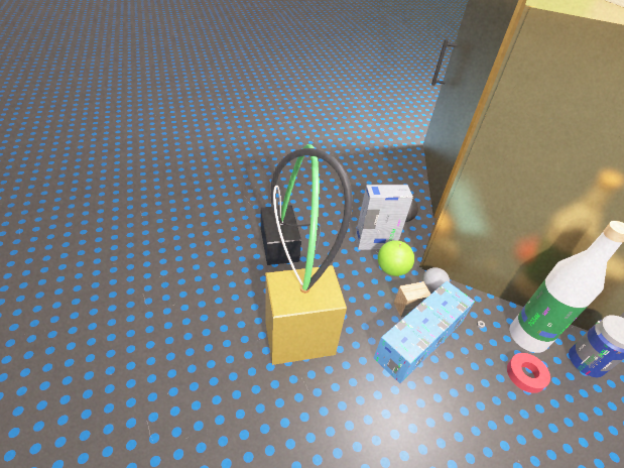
1. Nearer to camera: the surface at 33,219, or the block at 410,298?
The block at 410,298.
2. Estimate the distance between the camera and the surface at 220,140. No need to be exact.
1.23 meters.
3. Let me know the depth of the jar at 603,346. No need to be exact.
0.70 meters.
4. Who's closer to the camera, the surface at 472,280 or the surface at 417,153?
The surface at 472,280.
